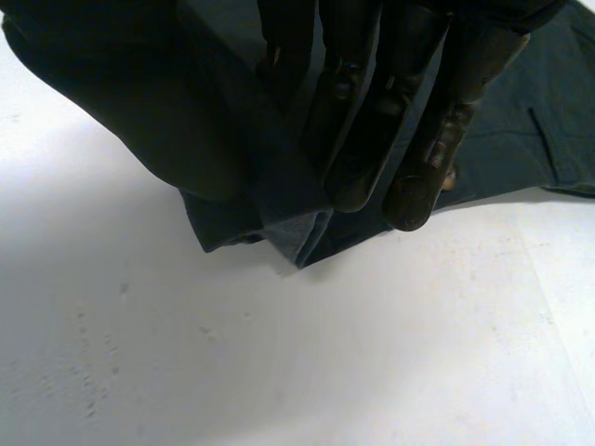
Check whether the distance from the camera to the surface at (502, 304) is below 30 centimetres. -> yes
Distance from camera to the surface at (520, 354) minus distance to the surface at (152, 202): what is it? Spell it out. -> five centimetres
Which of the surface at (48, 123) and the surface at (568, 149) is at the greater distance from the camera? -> the surface at (568, 149)
